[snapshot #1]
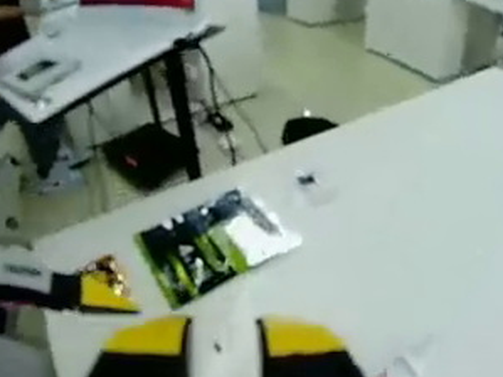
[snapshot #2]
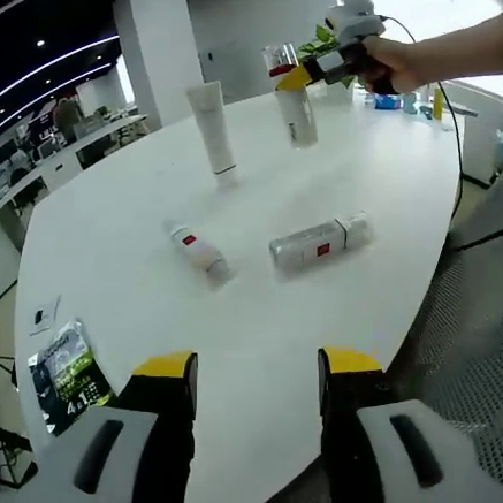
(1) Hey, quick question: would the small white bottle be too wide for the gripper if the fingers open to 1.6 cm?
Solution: Yes
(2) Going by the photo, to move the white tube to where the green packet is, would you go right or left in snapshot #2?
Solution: Left
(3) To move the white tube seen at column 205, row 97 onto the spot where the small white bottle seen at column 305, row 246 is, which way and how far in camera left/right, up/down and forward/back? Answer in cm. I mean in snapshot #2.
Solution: 12.7 cm right / 22.5 cm down / 7.1 cm back
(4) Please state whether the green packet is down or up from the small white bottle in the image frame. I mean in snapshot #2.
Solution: Down
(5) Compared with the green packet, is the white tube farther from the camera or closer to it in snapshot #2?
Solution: Farther
